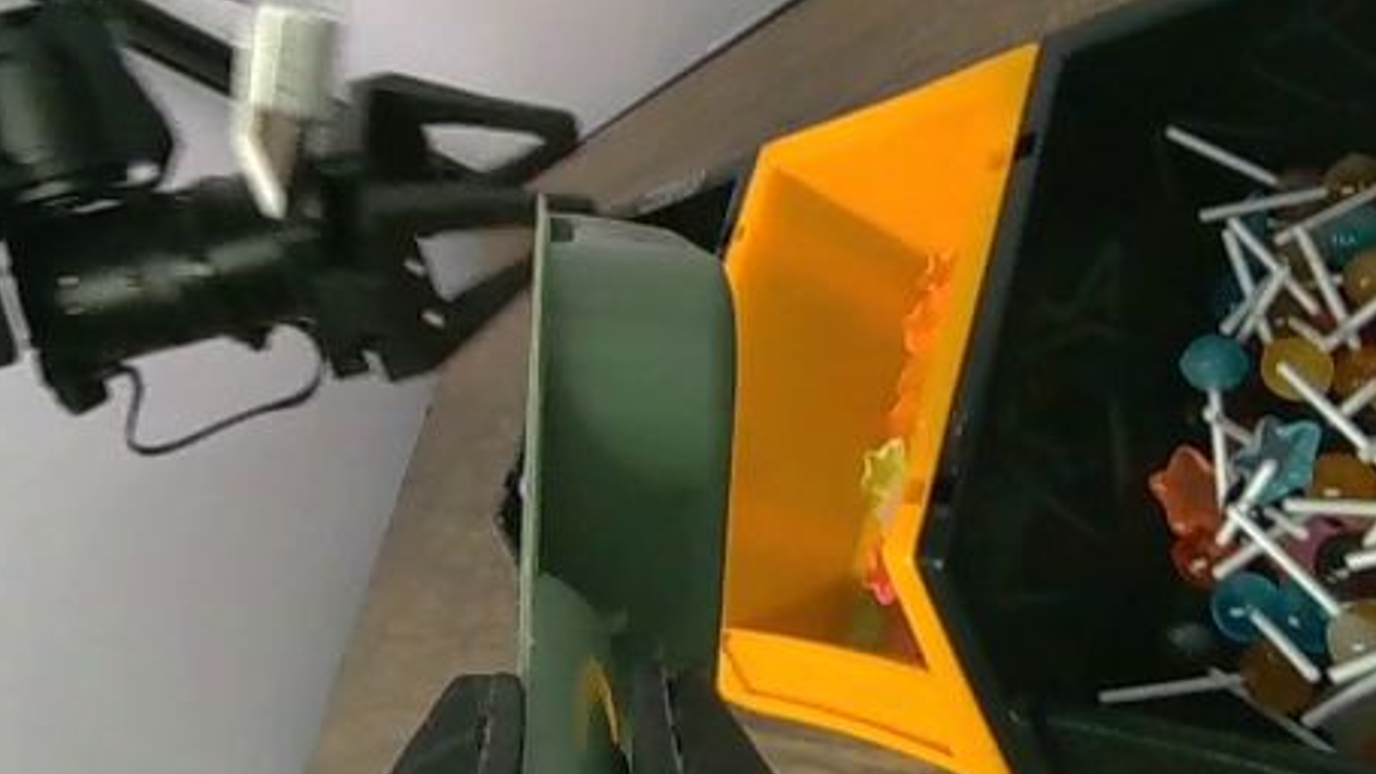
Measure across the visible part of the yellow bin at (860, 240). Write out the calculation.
Real size: about 18.3 cm
Edges: (864, 738), (883, 103)
Size in pixels = sqrt((883 - 864)^2 + (738 - 103)^2) = 635 px
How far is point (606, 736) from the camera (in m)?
0.086
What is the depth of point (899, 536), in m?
0.271
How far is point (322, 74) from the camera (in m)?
0.378
